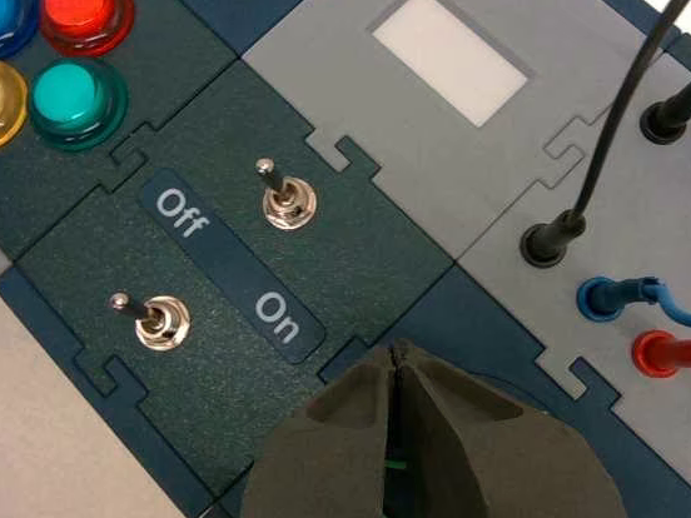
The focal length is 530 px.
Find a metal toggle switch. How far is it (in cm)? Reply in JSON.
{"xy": [162, 322], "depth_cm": 15.8}
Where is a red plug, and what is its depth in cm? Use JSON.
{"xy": [685, 352], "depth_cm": 13.5}
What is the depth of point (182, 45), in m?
0.179
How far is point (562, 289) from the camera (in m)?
0.160
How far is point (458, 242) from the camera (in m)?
0.164
